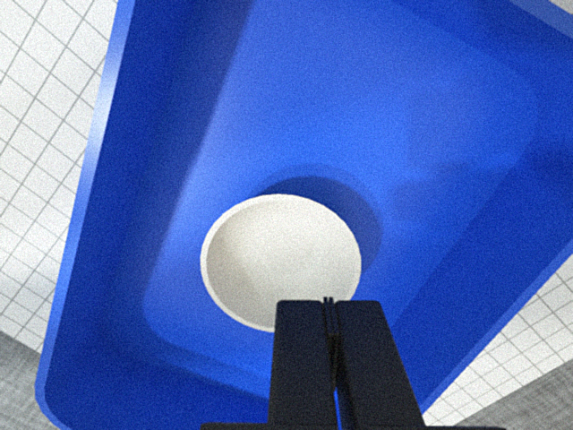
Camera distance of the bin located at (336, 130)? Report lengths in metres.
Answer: around 0.176 m
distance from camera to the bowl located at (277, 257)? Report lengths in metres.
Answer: around 0.202 m
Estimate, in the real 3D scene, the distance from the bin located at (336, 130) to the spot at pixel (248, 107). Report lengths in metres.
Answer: around 0.048 m
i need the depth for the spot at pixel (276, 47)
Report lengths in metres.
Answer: around 0.161 m
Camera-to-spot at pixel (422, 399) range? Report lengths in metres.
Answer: around 0.174 m
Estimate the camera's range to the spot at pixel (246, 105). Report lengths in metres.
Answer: around 0.172 m
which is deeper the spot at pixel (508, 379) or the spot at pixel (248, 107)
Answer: the spot at pixel (508, 379)
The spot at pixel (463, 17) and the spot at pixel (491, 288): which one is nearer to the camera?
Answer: the spot at pixel (463, 17)
